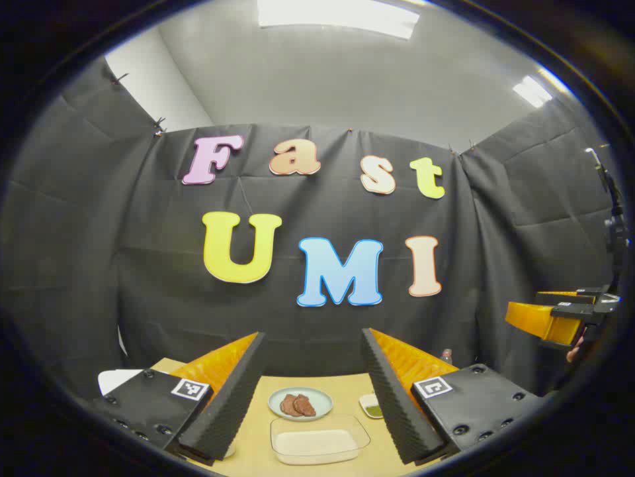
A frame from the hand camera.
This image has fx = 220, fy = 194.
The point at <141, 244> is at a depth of 29.6 inches.
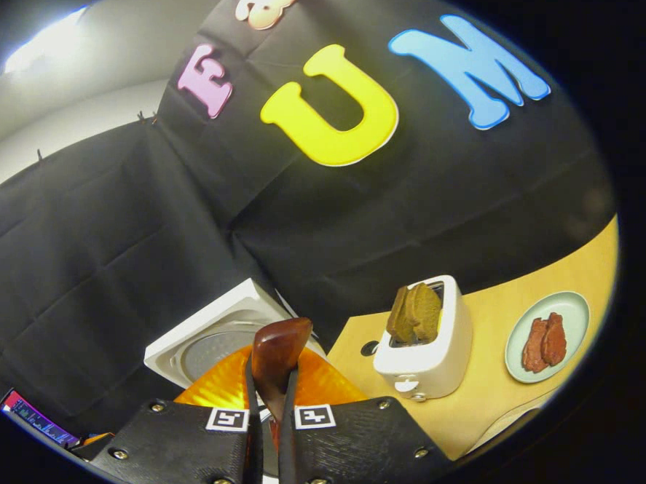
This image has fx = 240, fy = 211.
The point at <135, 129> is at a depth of 27.3 inches.
